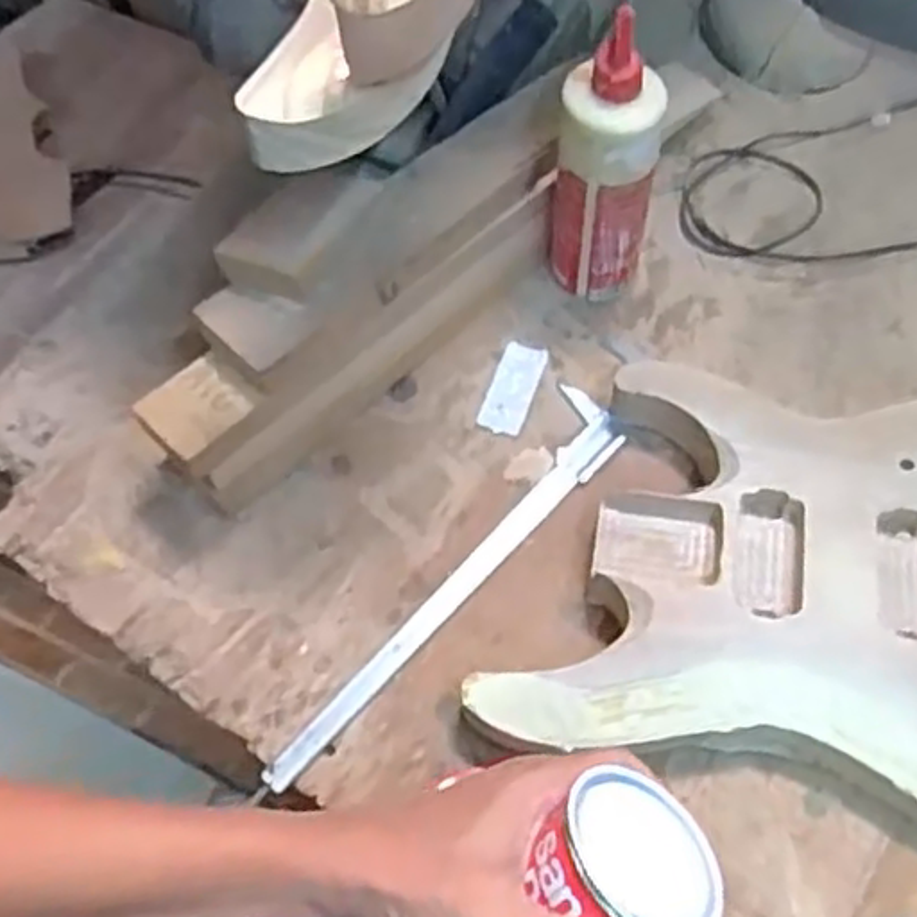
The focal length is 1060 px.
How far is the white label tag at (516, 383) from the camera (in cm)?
77.9
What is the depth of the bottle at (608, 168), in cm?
72.7
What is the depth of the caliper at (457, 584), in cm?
70.3
